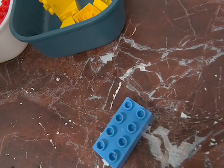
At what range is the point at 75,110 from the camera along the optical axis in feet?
0.788

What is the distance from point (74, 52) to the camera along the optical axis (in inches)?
10.35

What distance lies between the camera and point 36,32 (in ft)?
0.930

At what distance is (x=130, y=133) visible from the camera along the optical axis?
7.59 inches

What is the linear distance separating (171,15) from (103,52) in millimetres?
104

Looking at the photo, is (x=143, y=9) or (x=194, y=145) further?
(x=143, y=9)

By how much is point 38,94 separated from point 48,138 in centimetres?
6.5

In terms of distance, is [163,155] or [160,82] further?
[160,82]

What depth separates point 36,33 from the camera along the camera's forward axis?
0.927ft

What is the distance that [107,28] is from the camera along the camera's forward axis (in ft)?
0.750

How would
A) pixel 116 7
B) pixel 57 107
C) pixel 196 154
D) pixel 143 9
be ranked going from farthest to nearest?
pixel 143 9, pixel 57 107, pixel 116 7, pixel 196 154

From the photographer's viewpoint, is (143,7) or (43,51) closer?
(43,51)

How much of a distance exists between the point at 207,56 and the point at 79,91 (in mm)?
161

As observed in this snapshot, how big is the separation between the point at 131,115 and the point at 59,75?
12.7 cm

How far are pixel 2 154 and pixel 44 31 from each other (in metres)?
0.184

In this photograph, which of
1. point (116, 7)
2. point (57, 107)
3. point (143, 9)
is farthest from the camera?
point (143, 9)

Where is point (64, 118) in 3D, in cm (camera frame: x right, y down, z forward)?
(-6.2, 4.1, 24.0)

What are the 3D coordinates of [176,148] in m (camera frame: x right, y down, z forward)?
(0.064, 0.059, 0.195)

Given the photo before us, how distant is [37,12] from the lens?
29.7 centimetres

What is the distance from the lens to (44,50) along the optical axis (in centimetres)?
24.6

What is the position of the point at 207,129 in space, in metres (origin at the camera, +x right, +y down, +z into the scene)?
(0.094, 0.042, 0.194)

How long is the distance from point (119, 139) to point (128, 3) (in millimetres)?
196

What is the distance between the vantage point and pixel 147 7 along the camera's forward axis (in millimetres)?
274
